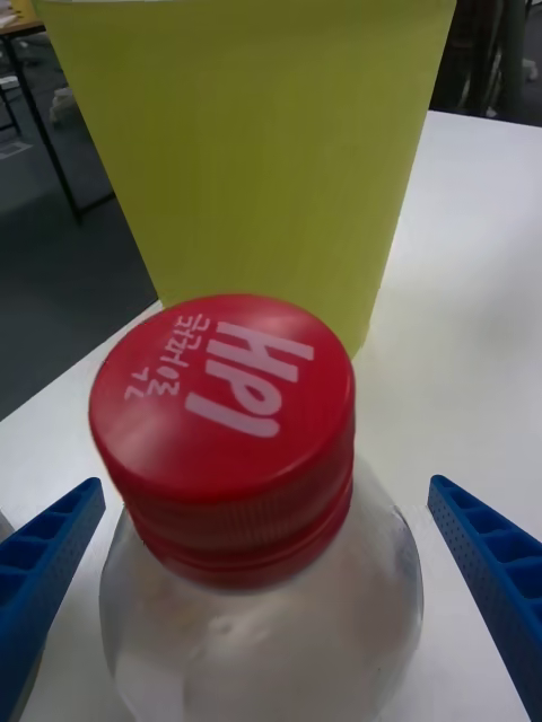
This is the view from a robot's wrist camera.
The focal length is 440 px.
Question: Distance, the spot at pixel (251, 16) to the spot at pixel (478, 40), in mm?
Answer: Just about 1191mm.

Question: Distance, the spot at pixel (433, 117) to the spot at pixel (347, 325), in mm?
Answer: Just about 563mm.

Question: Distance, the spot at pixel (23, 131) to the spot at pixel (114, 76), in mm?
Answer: Just about 3349mm.

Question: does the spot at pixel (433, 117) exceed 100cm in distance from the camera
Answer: nope

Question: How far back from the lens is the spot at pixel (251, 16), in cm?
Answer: Looks like 14.3cm.

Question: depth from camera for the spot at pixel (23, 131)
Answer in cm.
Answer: The depth is 281.8cm.

